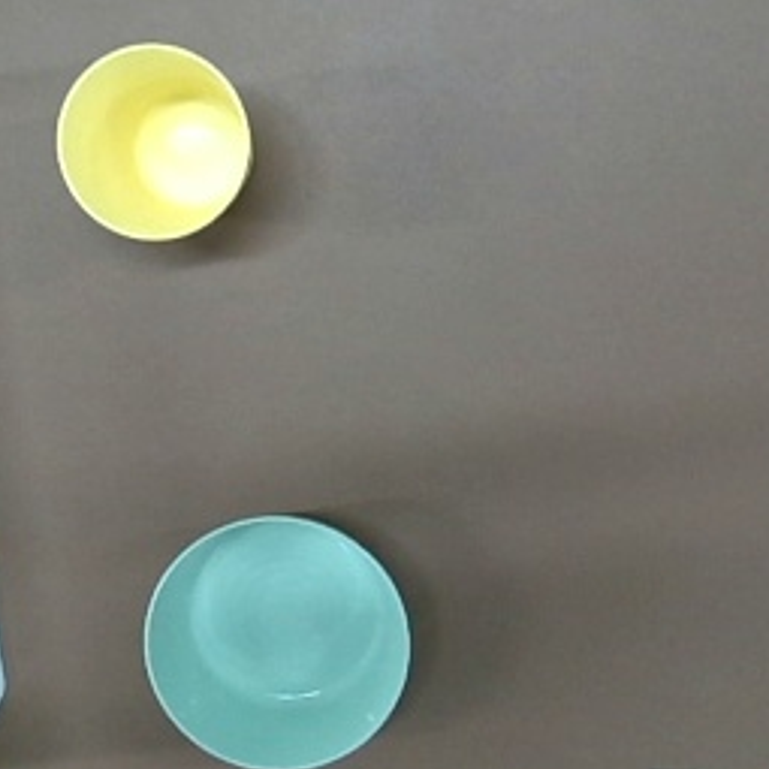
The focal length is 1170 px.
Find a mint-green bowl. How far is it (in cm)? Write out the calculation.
Position in the image: (272, 628)
Edge pixels: (146, 643), (408, 643)
Size in pixels = 408 - 146 = 262 px
Actual size: about 12.4 cm
Distance from the camera = focal length * actual size / size in pixels = 1170 * 12.4 / 262 = 55.4 cm
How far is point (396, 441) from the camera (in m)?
0.561
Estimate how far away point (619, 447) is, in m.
0.558
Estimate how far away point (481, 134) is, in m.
0.537
